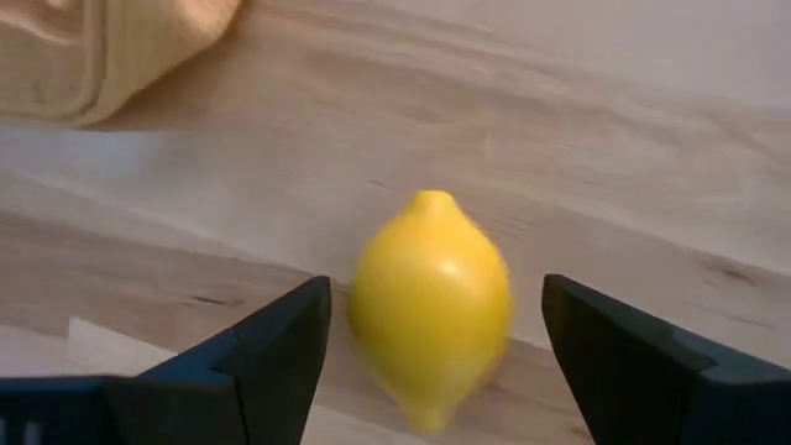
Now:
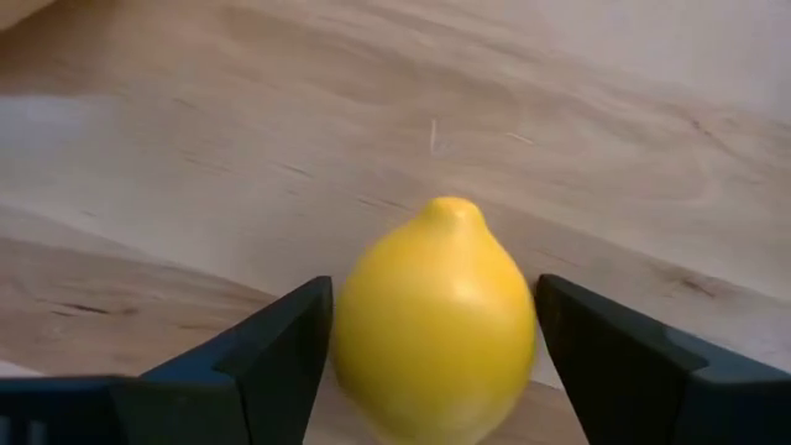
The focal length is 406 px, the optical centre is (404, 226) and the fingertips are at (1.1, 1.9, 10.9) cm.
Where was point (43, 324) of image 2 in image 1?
[175, 313]
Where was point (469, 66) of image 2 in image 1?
[513, 86]
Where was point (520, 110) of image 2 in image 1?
[562, 122]
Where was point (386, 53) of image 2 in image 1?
[444, 80]
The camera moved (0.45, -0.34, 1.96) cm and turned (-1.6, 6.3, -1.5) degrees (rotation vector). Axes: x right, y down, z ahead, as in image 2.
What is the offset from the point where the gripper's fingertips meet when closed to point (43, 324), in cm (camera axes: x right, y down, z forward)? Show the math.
Same point in image 1: (175, 313)
Lens distortion: small
Corrected for the turn = (175, 313) rotated by (1.6, -6.3, 1.5) degrees = (111, 300)
Parallax in x = 111 − 43 = 68 px
Pixels from centre = 111 − 404 = -293 px
Depth = (focal length × move right − pixels from centre × move ahead) ÷ parallax = (406 × 0.45 − (-293) × 1.96) ÷ 68 = (182.7 − (-574.28)) ÷ 68 = 756.98 ÷ 68 = 11.1 cm
Right of the camera = (x − centre x) × depth ÷ focal length = (43 − 404) × 11.1 ÷ 406 = -9.9 cm
Down from the camera = (y − centre y) × depth ÷ focal length = (324 − 226) × 11.1 ÷ 406 = 2.7 cm
Offset = (right, down, depth) − fingertips = (-9.9, 2.7, 11.1) − (1.1, 1.9, 10.9) = (-11.0, 0.8, 0.2) cm
Is that point where the fingertips would close? no
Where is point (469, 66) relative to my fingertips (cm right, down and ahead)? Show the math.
Same point in image 1: (513, 86)
Lens distortion: small, but the point shifts too little to triangulate reliably
Depth by eye ≈ 10.5 cm
Right of the camera = (x − centre x) × depth ÷ focal length = (469 − 404) × 10.5 ÷ 406 = 1.7 cm
Down from the camera = (y − centre y) × depth ÷ focal length = (66 − 226) × 10.5 ÷ 406 = -4.1 cm
Offset = (right, down, depth) − fingertips = (1.7, -4.1, 10.5) − (1.1, 1.9, 10.9) = (0.6, -6.0, -0.4) cm
Is that point where the fingertips would close? no
